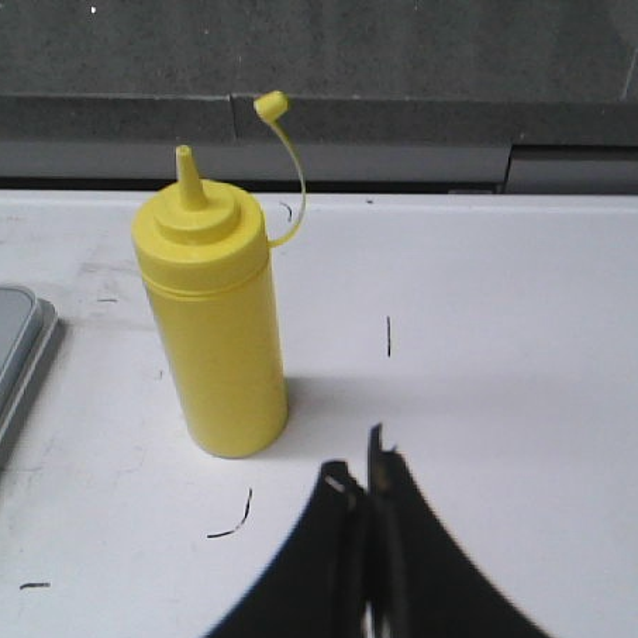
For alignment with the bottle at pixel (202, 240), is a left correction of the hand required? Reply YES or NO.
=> YES
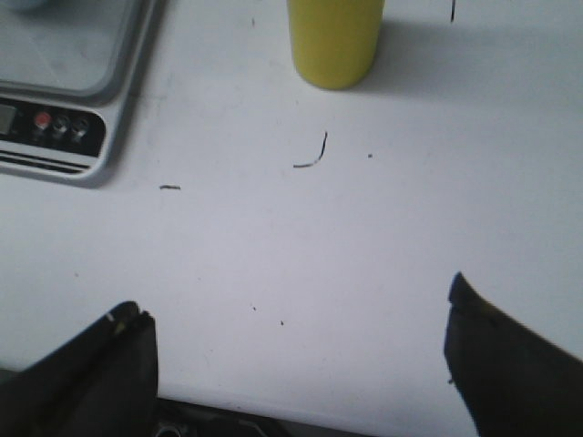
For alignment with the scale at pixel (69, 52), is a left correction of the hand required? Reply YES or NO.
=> YES
